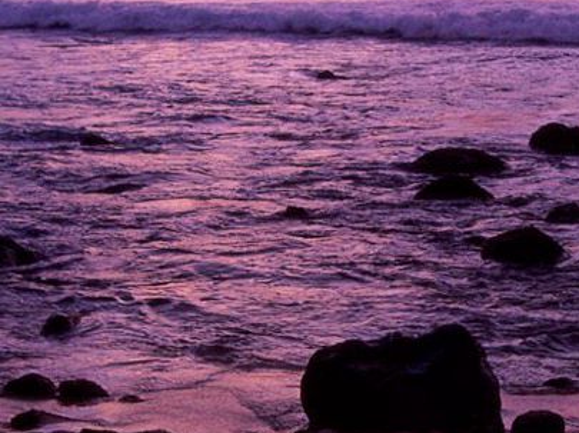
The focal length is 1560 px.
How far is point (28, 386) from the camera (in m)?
7.031
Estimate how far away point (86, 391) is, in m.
6.965
